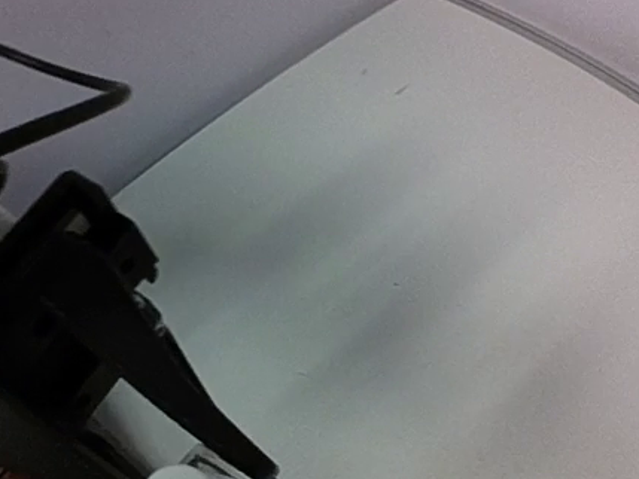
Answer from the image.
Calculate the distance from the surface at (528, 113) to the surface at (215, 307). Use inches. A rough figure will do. 16 inches
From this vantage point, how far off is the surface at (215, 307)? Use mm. 496 millimetres
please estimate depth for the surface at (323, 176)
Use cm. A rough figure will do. 56 centimetres
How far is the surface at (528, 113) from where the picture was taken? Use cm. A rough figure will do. 54 centimetres
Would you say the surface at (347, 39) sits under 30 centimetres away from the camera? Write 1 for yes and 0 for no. 0
